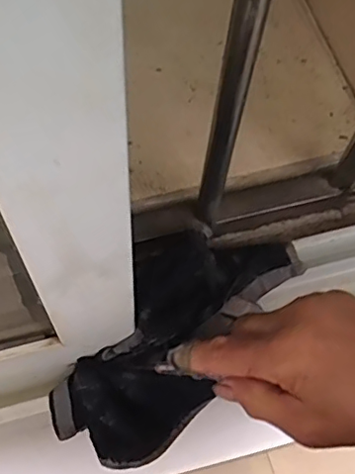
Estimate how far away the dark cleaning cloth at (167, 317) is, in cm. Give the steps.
Endpoints: (266, 242), (106, 467)
Physical span ≈ 19.6 cm
Span in the image = √((266 - 106)² + (467 - 242)²) = 276 px
Focal length ≈ 570 px
Depth = focal length × physical span / span in the image = 570 × 19.6 / 276 = 40.5 cm
